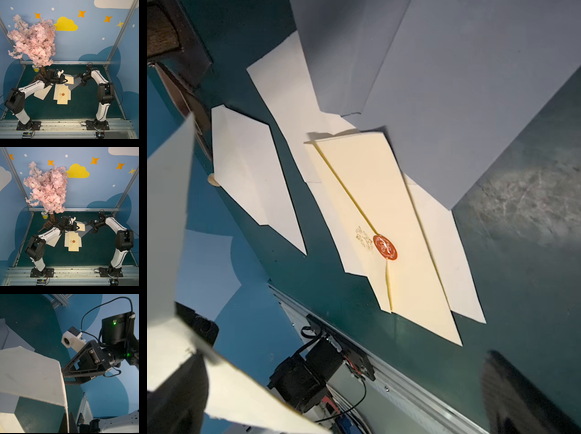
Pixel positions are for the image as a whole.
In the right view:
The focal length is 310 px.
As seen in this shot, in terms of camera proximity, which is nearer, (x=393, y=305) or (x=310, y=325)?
(x=393, y=305)

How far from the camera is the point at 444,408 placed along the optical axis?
43.6 cm

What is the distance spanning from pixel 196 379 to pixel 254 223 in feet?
1.819

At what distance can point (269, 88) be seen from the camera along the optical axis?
0.962ft

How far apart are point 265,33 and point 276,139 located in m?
0.113

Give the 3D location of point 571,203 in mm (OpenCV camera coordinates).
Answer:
(106, -7, 167)

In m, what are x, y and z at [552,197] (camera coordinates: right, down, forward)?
(0.099, -0.010, 0.172)

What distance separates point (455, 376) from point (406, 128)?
0.281 m

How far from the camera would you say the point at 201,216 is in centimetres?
71.7

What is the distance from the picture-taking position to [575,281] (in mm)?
192

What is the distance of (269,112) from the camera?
1.058 feet

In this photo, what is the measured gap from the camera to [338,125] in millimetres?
256

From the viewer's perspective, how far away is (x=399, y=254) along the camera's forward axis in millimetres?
297

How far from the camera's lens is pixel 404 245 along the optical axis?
0.930 feet

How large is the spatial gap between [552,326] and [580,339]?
0.051ft

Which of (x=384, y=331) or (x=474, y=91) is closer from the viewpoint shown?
(x=474, y=91)

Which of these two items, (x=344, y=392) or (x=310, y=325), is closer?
(x=310, y=325)
